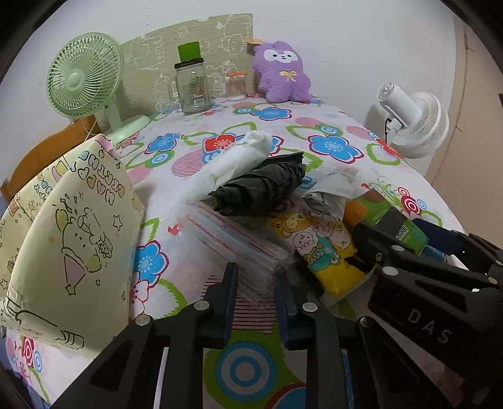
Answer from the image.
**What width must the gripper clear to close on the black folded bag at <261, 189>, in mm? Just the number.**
34

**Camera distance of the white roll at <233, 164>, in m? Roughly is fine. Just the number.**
0.14

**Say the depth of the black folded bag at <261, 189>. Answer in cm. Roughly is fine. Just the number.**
12

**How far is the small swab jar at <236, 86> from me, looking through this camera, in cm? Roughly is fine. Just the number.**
43

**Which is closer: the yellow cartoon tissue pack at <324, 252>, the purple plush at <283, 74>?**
yellow cartoon tissue pack

